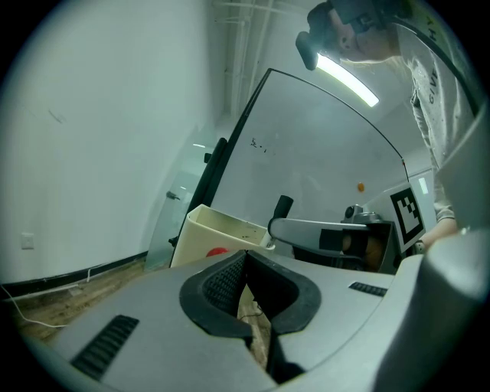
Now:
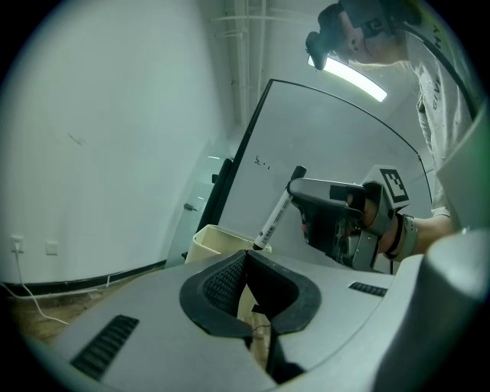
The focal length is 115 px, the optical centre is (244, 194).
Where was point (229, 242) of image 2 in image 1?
[224, 221]
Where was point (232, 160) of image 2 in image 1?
[227, 140]
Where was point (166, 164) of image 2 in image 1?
[150, 148]
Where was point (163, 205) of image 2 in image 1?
[144, 193]
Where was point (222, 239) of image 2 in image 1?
[216, 218]
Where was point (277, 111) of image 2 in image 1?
[274, 99]
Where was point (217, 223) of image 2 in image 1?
[209, 203]
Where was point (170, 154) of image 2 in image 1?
[154, 138]
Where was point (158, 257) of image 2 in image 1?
[139, 248]
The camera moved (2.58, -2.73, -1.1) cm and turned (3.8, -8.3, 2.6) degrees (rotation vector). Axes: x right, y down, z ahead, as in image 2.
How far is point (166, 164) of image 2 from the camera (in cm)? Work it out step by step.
Match in image 1: (150, 148)
Lens distortion: too large to triangulate
Depth by eye ~ 124.3 cm
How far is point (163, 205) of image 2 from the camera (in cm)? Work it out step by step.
Match in image 1: (144, 193)
Lens distortion: too large to triangulate
Depth by eye ~ 136.6 cm
